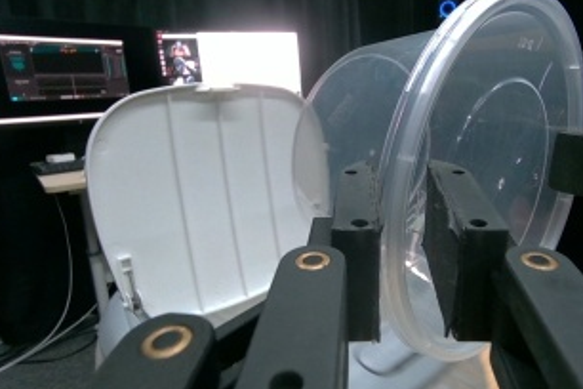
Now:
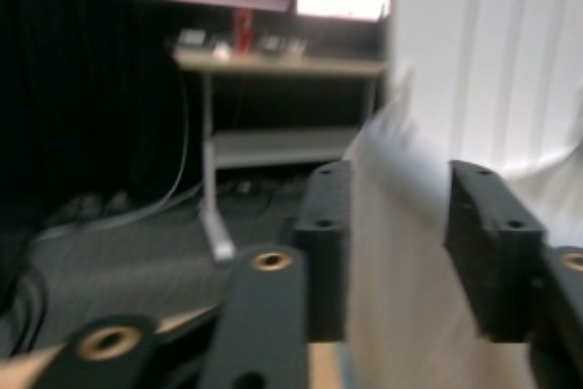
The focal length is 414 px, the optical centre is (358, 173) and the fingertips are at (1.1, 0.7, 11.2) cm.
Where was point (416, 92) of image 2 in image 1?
[138, 276]
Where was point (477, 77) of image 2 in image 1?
[202, 248]
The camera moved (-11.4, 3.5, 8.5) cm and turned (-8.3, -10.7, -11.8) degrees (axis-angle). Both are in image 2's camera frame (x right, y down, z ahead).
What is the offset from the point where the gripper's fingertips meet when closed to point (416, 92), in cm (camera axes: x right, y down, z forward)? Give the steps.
In image 1: (138, 276)
Lens distortion: small
Without the rotation = (138, 276) rotated by (8.3, 10.7, 11.8) degrees = (223, 174)
Shift in x = 223 - 416 = -193 px
Pixels from centre = 223 - 358 = -135 px
Depth = (focal length * move right - pixels from centre * move ahead) / shift = (414 * (-11.4) - (-135) * 8.5) / (-193) = (-4719.6 - (-1147.5)) / (-193) = -3572.1 / (-193) = 18.5 cm
Right of the camera = (x - centre x) * depth / focal length = (416 - 358) * 18.5 / 414 = 2.6 cm
Down from the camera = (y - centre y) * depth / focal length = (92 - 173) * 18.5 / 414 = -3.6 cm
Offset = (right, down, depth) - fingertips = (2.6, -3.6, 18.5) - (1.1, 0.7, 11.2) = (1.5, -4.3, 7.3) cm
Between the fingers? no
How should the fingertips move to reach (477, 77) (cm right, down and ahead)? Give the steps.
In image 1: (202, 248)
Lens distortion: small
Without the rotation = (202, 248) rotated by (8.3, 10.7, 11.8) degrees = (281, 162)
Shift in x = 281 - 477 = -196 px
Pixels from centre = 281 - 358 = -77 px
Depth = (focal length * move right - pixels from centre * move ahead) / shift = (414 * (-11.4) - (-77) * 8.5) / (-196) = (-4719.6 - (-654.5)) / (-196) = -4065.1 / (-196) = 20.7 cm
Right of the camera = (x - centre x) * depth / focal length = (477 - 358) * 20.7 / 414 = 5.9 cm
Down from the camera = (y - centre y) * depth / focal length = (77 - 173) * 20.7 / 414 = -4.8 cm
Offset = (right, down, depth) - fingertips = (5.9, -4.8, 20.7) - (1.1, 0.7, 11.2) = (4.8, -5.5, 9.5) cm
Between the fingers? no
